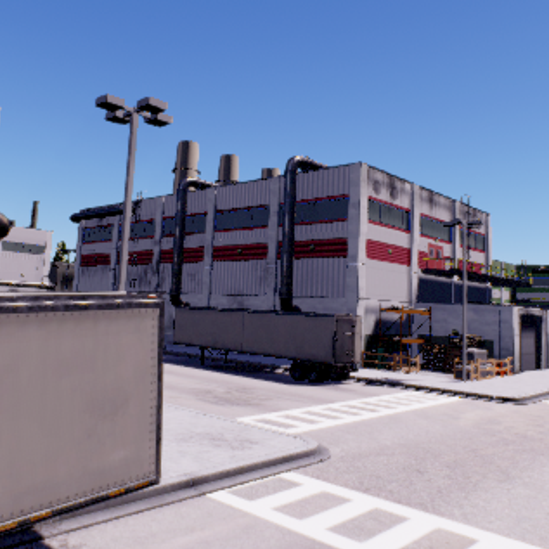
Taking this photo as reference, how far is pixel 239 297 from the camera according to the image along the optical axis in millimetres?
48283

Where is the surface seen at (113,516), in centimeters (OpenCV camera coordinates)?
(-308, 459, 1088)

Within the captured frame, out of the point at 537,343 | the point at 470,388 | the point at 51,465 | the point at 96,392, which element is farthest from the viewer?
the point at 537,343

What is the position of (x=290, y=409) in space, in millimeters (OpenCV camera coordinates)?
(634, 5579, 23616)

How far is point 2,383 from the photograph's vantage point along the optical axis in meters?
6.85

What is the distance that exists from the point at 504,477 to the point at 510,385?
20.4 m

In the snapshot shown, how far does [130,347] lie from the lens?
26.9 feet

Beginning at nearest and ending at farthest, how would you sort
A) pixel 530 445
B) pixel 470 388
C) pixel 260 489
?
pixel 260 489, pixel 530 445, pixel 470 388

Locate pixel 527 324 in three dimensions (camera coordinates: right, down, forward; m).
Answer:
(19.87, 3.84, 44.31)

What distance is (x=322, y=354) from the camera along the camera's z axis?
3209 cm

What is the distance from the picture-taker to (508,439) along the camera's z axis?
65.6 ft

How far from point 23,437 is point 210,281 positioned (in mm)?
43864

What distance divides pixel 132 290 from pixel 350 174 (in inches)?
1147

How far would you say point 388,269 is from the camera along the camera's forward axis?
43.7 m

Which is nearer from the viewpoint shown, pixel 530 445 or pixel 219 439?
pixel 219 439

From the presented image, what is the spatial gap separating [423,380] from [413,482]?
68.5ft

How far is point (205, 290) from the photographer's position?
168 ft

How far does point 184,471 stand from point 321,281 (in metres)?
30.1

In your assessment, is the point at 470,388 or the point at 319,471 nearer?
the point at 319,471

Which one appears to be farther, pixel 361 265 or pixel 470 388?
pixel 361 265

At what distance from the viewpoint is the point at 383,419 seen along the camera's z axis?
73.4 feet

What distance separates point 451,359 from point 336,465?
27631 millimetres

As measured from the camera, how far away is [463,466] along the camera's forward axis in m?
16.0
